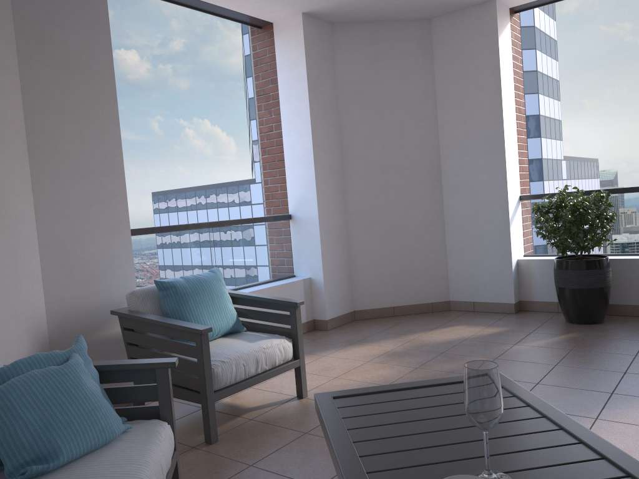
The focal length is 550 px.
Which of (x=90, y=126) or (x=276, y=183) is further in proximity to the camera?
(x=276, y=183)

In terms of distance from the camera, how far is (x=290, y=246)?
5281 millimetres

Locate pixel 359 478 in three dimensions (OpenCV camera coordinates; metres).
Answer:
(0.10, 0.59, 1.37)

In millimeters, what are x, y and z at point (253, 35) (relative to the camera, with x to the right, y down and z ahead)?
(-636, -1967, 5344)

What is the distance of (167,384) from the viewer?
7.08 ft

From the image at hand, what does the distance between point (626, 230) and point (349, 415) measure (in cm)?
409

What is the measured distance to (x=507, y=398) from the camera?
1830 millimetres

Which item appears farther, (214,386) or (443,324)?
(443,324)

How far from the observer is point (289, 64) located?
5.11 meters

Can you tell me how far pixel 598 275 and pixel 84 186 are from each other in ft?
12.8

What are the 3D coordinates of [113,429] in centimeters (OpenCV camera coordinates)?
(-69, 64, 187)

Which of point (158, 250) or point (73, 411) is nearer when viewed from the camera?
point (73, 411)

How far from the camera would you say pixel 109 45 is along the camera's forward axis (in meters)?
3.46

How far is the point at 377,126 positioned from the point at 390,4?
110 centimetres

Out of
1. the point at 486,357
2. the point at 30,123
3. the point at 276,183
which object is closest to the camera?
the point at 30,123

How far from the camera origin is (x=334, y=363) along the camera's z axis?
4.06 meters

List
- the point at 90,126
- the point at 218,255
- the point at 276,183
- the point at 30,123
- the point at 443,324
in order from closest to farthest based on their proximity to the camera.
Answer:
the point at 30,123, the point at 90,126, the point at 218,255, the point at 443,324, the point at 276,183

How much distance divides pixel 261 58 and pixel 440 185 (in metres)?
2.14

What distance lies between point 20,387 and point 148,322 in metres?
1.23

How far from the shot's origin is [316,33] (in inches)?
202

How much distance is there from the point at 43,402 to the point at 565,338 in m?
3.68

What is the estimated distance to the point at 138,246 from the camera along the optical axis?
3.98 metres

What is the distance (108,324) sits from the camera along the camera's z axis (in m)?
3.40
